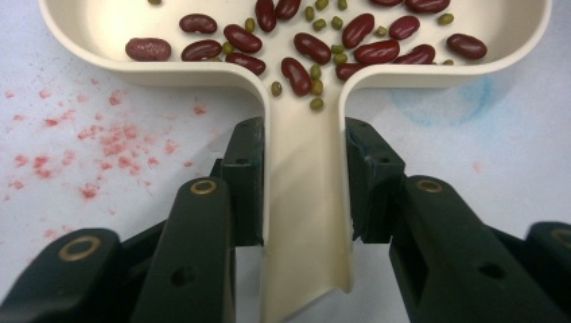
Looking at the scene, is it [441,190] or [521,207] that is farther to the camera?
[521,207]

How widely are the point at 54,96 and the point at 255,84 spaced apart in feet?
0.27

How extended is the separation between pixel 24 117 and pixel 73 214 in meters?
0.04

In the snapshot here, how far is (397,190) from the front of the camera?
7.1cm

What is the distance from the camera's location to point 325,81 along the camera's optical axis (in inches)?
4.16

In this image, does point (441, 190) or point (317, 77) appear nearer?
point (441, 190)

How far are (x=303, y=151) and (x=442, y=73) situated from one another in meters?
0.05

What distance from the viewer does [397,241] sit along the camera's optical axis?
0.07 m

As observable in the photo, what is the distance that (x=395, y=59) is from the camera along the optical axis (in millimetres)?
107

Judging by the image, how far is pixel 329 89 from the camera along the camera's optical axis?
4.14 inches

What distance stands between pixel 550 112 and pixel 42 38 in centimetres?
20.7

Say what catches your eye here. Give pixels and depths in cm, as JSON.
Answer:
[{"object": "dustpan handle", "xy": [307, 202], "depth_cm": 9.8}]

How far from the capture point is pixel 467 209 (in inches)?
2.37

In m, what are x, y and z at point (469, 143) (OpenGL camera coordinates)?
(0.075, 0.008, -0.118)

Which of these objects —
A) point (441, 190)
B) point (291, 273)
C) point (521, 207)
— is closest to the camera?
point (441, 190)

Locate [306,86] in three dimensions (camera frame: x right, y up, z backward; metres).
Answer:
(0.007, 0.026, -0.102)

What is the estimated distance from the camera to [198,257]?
0.160ft

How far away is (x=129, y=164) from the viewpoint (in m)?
0.11
